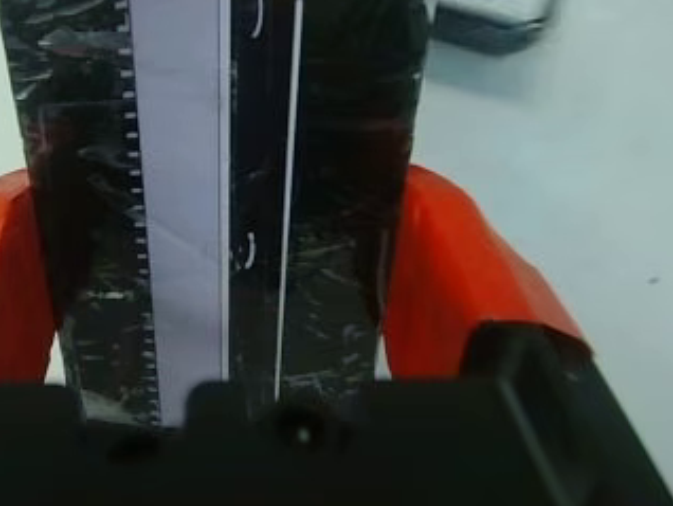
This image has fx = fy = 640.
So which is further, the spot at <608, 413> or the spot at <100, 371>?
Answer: The spot at <100, 371> is further away.
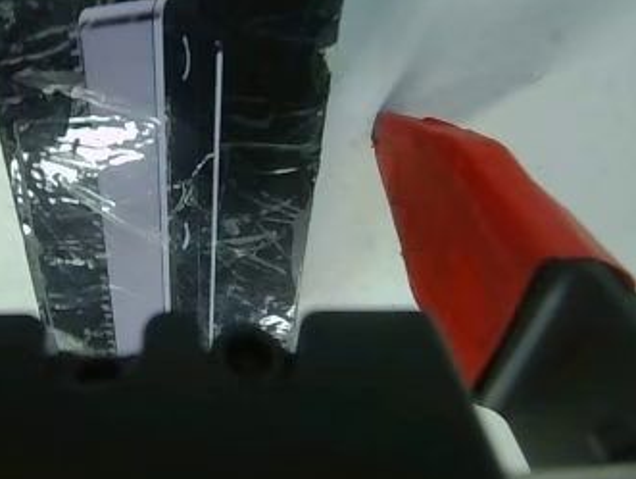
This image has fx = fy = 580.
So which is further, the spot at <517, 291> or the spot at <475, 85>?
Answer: The spot at <475, 85> is further away.
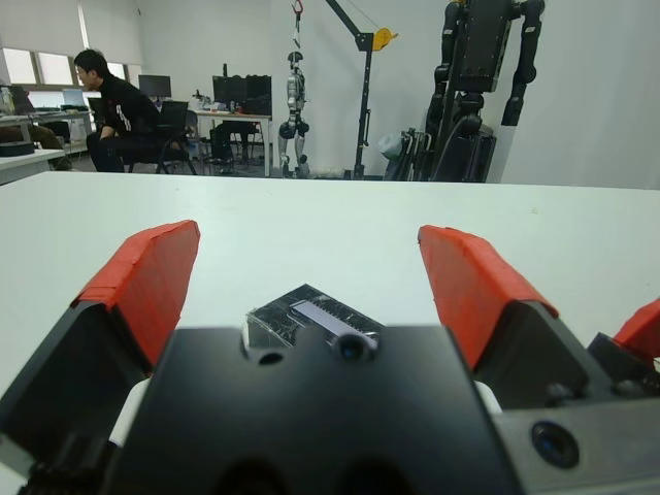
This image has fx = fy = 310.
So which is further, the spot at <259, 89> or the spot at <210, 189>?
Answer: The spot at <259, 89> is further away.
